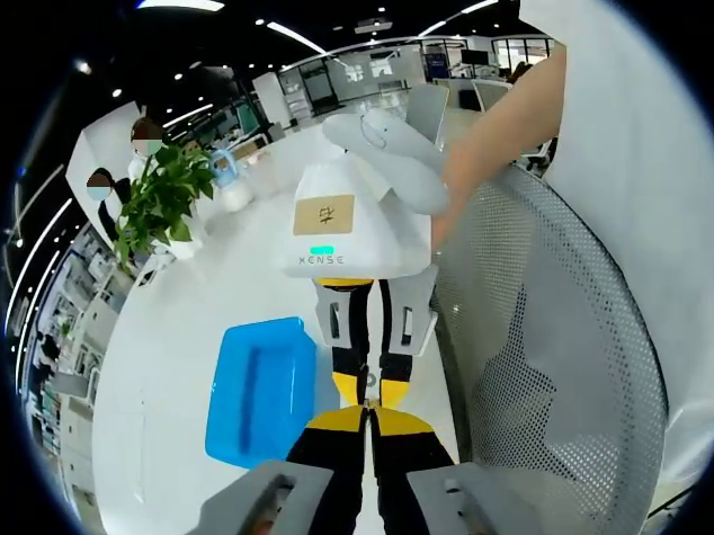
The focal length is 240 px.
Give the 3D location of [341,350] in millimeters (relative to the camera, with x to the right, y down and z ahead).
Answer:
(-12, 61, 167)

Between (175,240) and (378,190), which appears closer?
(378,190)

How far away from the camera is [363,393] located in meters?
0.171

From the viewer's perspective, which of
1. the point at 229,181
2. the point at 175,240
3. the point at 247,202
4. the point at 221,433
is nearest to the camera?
the point at 221,433

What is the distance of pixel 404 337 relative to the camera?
15.1 centimetres

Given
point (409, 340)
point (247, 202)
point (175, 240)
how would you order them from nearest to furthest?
point (409, 340) < point (175, 240) < point (247, 202)

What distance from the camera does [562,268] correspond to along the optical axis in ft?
0.445

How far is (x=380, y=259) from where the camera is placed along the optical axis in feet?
0.268

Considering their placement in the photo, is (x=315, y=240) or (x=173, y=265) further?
(x=173, y=265)

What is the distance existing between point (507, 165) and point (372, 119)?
184 mm

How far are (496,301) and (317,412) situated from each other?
0.751 feet

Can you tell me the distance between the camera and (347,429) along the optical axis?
0.077 m

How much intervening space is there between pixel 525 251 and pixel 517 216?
35 millimetres

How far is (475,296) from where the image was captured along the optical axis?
9.53 inches

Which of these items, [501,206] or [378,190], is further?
[501,206]

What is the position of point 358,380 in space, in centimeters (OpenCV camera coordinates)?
(0.1, 8.5, 16.6)

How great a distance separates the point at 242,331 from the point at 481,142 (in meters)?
0.336

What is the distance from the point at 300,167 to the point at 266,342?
0.663 m

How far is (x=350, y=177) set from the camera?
83 mm

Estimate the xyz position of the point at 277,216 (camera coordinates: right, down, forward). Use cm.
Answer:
(-19.4, -12.6, 55.1)

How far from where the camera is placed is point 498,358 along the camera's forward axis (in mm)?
197

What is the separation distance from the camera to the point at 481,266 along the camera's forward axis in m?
0.237
